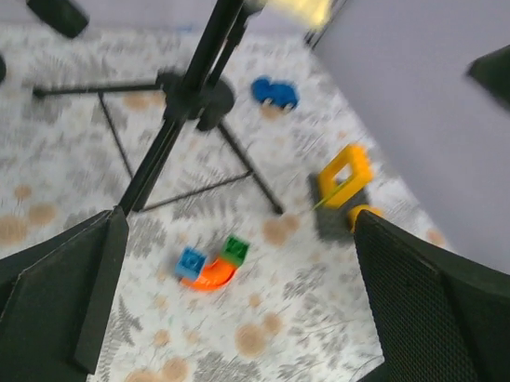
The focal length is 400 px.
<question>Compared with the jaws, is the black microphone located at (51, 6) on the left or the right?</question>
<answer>left</answer>
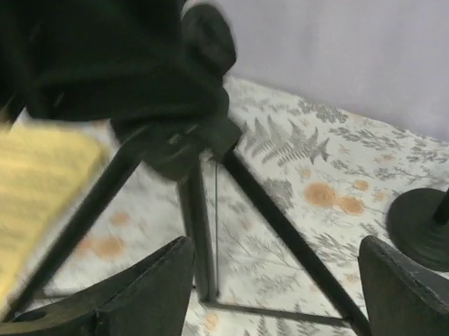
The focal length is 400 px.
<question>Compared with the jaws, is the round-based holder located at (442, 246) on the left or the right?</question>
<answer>right</answer>
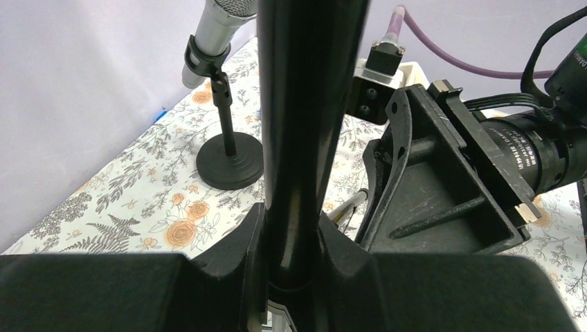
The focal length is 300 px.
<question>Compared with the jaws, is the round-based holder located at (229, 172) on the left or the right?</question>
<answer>left</answer>
